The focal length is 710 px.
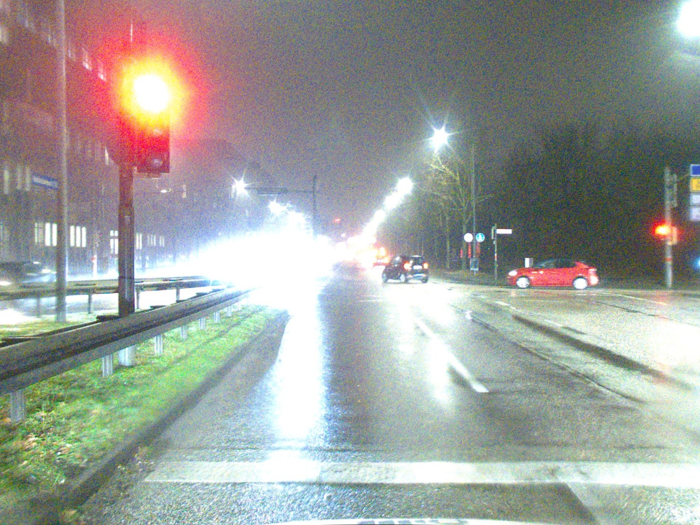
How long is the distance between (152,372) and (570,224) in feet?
206

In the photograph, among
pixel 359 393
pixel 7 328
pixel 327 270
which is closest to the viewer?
pixel 359 393

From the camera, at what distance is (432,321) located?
1685 centimetres

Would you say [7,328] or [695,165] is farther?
[695,165]

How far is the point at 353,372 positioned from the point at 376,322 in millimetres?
6750

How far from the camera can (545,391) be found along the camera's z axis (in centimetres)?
824

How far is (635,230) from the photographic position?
54.0 meters

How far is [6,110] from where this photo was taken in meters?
49.7

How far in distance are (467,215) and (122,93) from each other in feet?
149

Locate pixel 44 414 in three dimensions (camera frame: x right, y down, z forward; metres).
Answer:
(-2.45, 1.17, 5.78)

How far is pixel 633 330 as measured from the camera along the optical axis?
48.8 feet

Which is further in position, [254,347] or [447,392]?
[254,347]

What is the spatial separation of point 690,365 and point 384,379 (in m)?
4.66

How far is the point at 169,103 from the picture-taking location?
8.74m

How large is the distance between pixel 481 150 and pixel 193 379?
166ft

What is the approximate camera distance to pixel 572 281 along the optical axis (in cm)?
3183

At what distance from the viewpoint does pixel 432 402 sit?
25.3ft

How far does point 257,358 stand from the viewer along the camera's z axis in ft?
35.8

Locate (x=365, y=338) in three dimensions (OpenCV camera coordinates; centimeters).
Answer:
(30, 138, 1340)

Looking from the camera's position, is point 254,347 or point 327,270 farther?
point 327,270

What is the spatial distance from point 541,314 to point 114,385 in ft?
43.1

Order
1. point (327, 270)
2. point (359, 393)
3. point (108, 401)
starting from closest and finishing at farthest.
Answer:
point (108, 401), point (359, 393), point (327, 270)

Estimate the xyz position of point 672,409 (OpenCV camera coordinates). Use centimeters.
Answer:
(342, 149, 738)
